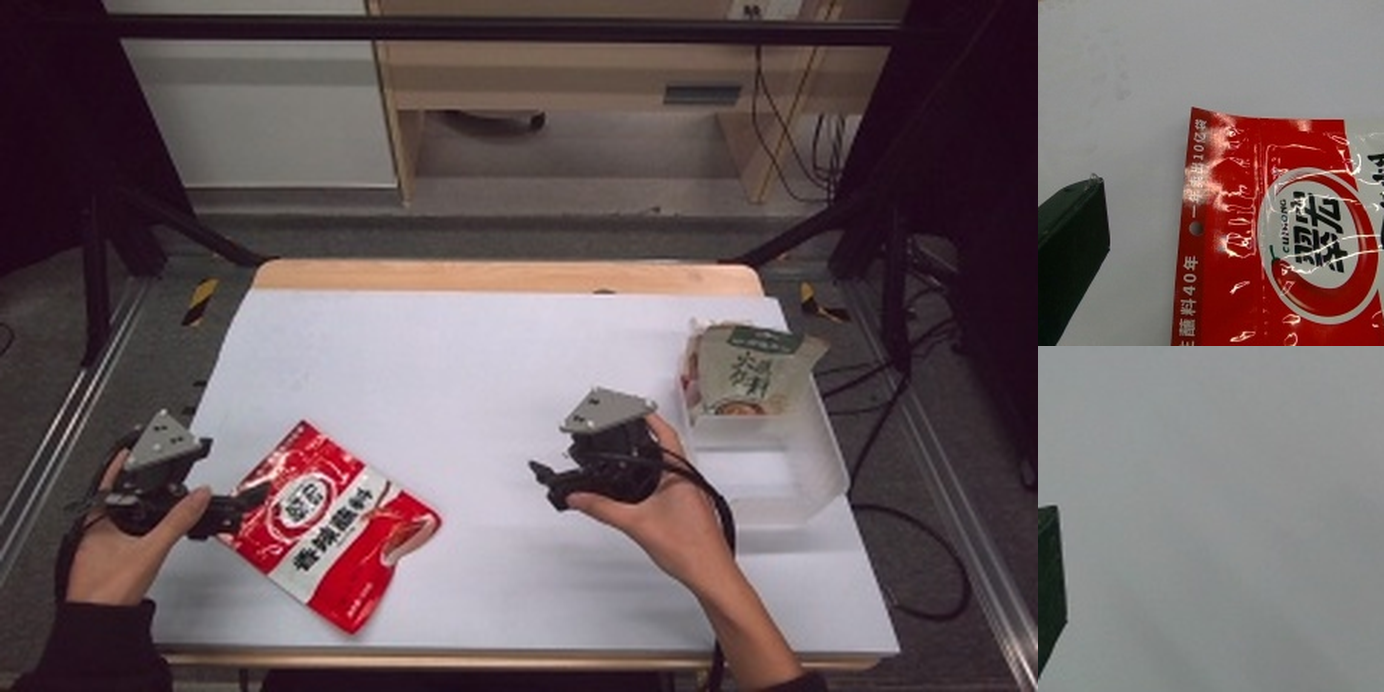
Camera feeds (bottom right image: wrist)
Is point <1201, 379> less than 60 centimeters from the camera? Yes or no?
Yes
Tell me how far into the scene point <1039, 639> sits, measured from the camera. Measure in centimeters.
8.8 centimeters, roughly.
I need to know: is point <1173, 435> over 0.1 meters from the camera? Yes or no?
Yes
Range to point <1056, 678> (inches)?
About 7.2 inches.
